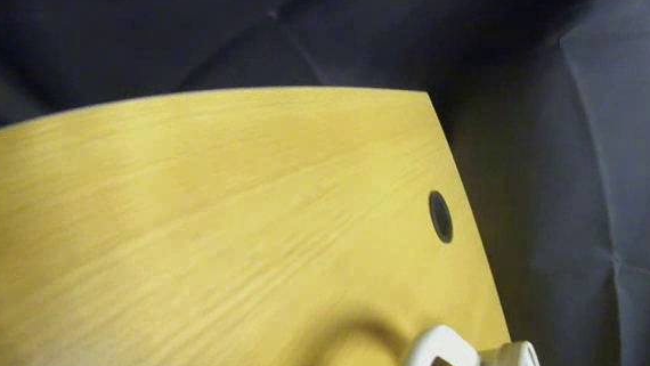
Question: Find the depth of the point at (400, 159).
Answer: approx. 10.9 inches

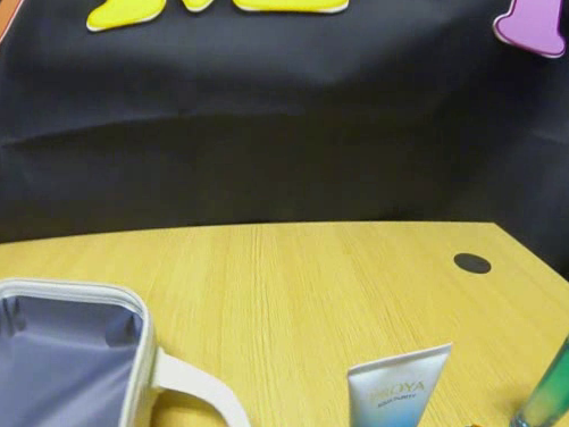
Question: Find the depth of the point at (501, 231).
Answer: approx. 19.8 inches

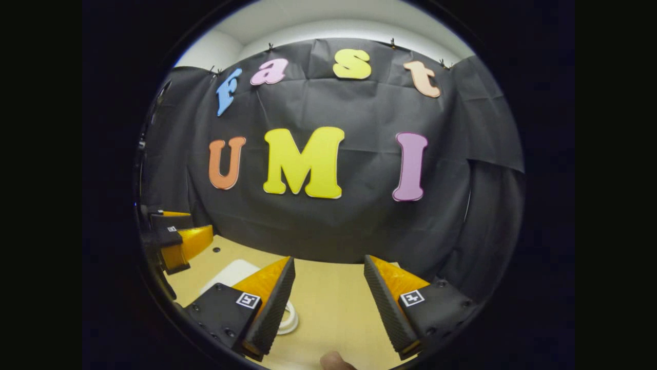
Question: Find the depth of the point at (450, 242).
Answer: approx. 27.7 inches

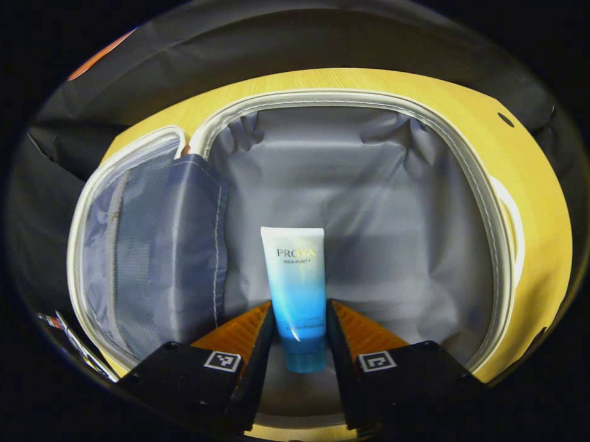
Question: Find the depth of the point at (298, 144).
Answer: approx. 6.8 inches

